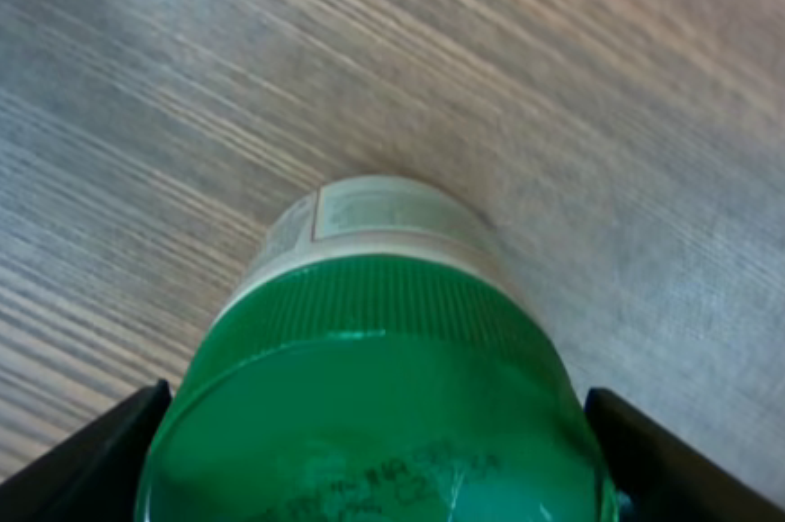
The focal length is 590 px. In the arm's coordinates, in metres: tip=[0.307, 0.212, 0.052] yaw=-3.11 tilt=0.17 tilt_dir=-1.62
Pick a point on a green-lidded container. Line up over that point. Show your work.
Green-lidded container: pixel (375, 409)
Where the gripper would land: (373, 270)
Gap right in the image ≈ 0.000 m
Gap up in the image ≈ 0.017 m (measured parallel to the ground, though from here the point appears below the landing spot)
Image right, in the arm's axes = (cos(yaw), sin(yaw)) = (cos(-3.11), sin(-3.11)) = (-1.000, -0.032)
Image up, in the arm's axes = (-sin(yaw), cos(yaw)) = (0.032, -1.000)
Move = gap right · image right + gap up · image up = 0.000 · (-1.000, -0.032) + 0.017 · (0.032, -1.000) = (0.001, -0.017) m
New position = tip + move = (0.307, 0.212) + (0.001, -0.017) = (0.308, 0.195) m
Length of the move = √(0.001² + (-0.017)²) = 0.017 m
Already lined up (within 0.02 m)? 0.017 < 0.02, so yes
